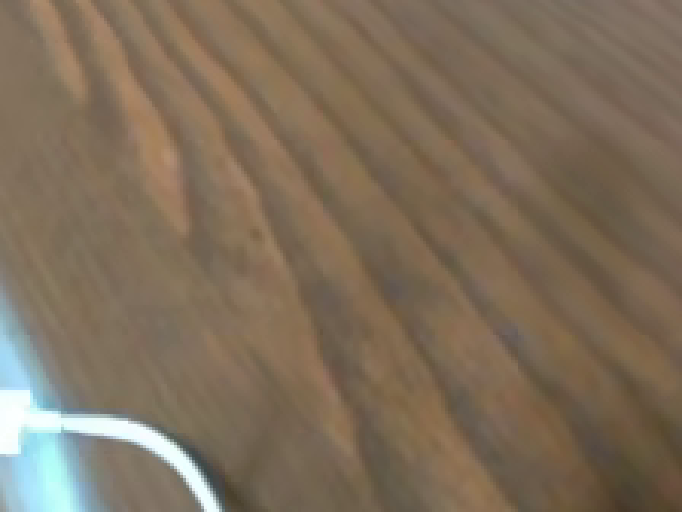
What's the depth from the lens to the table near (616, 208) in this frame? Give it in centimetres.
21.6 cm.

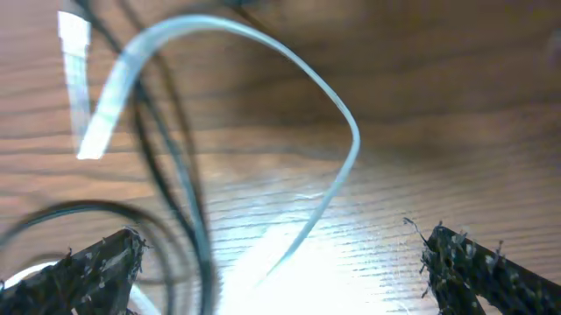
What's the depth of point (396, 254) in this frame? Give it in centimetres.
15.3 cm.

